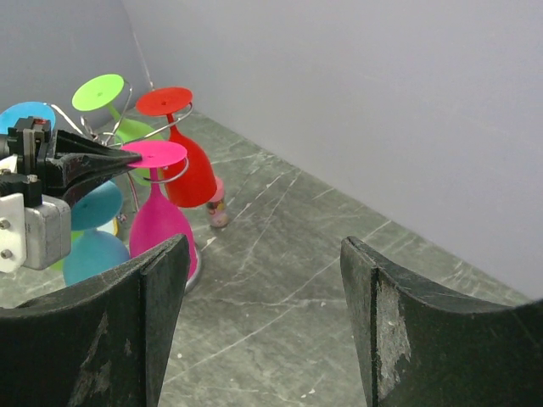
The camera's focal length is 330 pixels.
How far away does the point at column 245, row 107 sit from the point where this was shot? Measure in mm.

817 mm

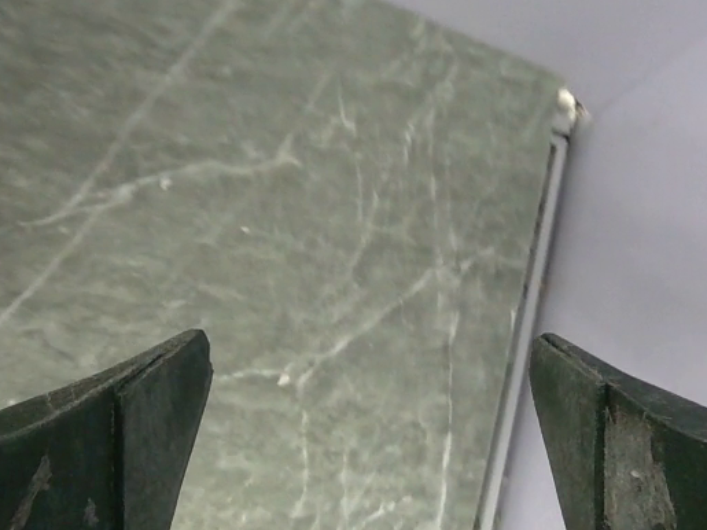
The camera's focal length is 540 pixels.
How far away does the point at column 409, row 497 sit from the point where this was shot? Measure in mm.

460 mm

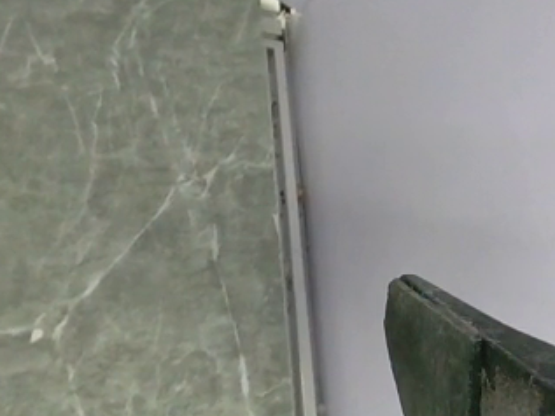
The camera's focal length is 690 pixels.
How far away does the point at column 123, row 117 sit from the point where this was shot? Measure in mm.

583 mm

